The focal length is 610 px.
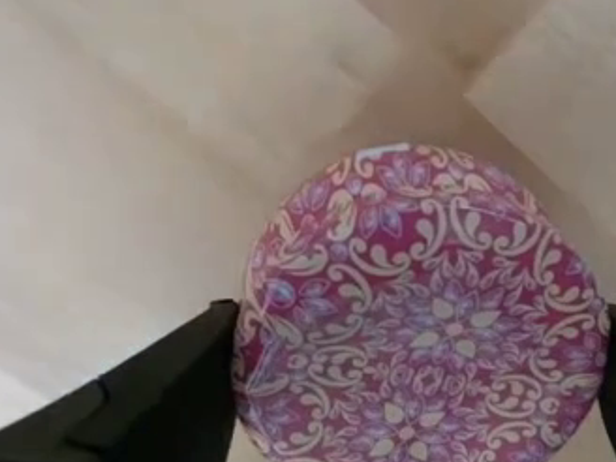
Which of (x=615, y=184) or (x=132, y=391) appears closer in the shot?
(x=132, y=391)

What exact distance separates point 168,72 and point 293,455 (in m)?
0.089

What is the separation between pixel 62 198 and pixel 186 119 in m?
0.040

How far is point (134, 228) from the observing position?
0.517ft

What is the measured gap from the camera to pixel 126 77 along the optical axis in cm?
14.3

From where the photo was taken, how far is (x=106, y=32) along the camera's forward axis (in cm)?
14.0

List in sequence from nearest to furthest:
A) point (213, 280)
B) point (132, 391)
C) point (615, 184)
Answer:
point (132, 391), point (615, 184), point (213, 280)

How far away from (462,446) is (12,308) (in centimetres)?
13.2

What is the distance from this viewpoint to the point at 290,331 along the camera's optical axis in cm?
8.8

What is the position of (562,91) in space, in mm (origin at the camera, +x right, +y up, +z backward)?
(55, 30, -126)

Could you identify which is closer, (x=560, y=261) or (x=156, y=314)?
(x=560, y=261)

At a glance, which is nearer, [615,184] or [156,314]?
[615,184]

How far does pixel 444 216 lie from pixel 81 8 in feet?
0.333

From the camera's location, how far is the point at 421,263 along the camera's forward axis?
83 millimetres

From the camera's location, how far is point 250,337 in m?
0.090

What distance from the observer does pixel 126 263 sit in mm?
162

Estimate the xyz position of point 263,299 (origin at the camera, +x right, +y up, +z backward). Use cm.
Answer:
(-0.6, -1.0, -8.8)

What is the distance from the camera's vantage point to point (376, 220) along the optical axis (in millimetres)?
82

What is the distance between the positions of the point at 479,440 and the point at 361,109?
0.246 feet

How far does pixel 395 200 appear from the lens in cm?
8.2

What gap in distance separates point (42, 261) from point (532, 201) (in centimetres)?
12.9

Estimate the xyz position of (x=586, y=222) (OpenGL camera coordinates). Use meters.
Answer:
(0.065, 0.002, -0.136)

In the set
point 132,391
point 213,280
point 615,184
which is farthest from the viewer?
point 213,280
